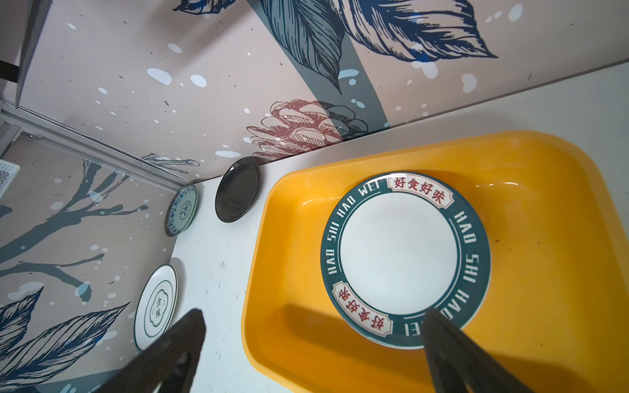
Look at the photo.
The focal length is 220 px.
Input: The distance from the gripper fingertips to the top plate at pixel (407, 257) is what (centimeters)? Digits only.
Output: 19
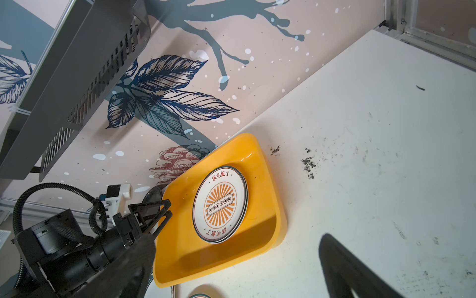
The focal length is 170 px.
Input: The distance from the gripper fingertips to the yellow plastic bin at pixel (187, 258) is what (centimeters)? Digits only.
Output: 44
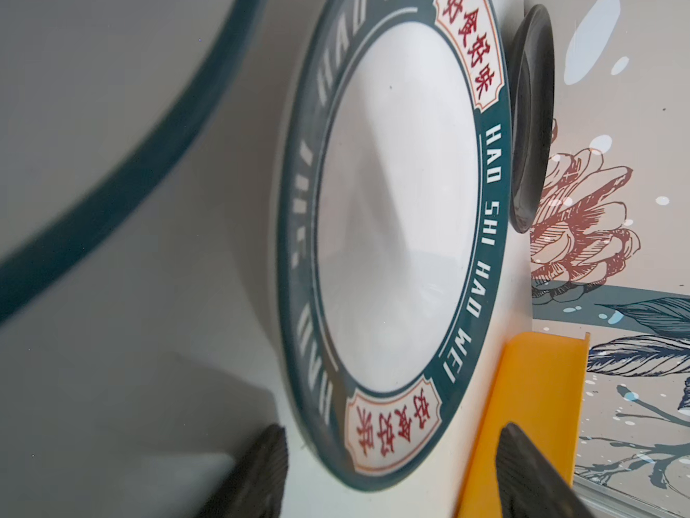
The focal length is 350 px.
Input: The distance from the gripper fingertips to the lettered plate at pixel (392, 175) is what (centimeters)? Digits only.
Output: 8
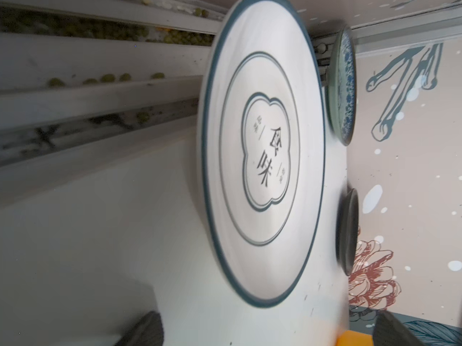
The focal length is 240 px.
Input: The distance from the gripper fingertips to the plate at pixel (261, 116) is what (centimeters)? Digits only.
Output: 11
